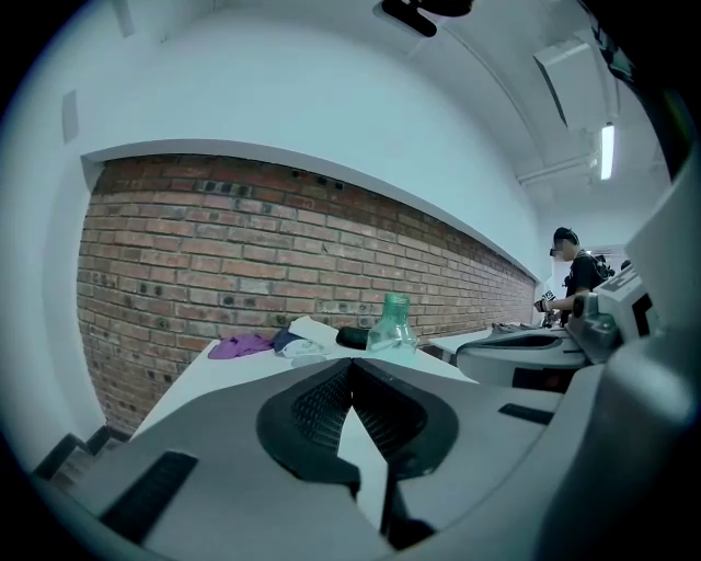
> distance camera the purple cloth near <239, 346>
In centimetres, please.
42.8cm
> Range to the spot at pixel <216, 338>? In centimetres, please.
47.8cm
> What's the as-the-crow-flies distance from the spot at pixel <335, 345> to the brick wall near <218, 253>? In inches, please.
21.2in
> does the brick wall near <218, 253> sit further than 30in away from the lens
no
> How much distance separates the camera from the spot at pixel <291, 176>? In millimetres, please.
583mm
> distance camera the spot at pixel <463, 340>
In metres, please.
0.814m
